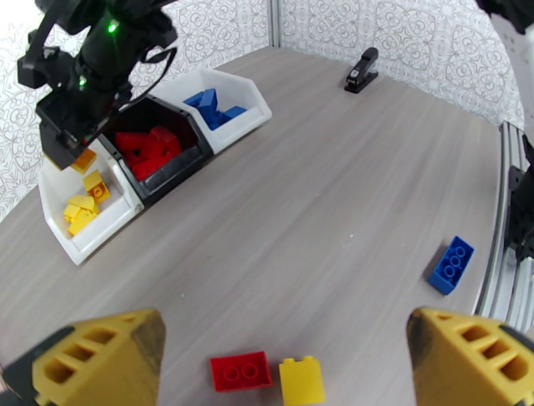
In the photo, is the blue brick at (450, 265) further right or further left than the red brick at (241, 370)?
right
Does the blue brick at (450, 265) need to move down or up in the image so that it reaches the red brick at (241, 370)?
down
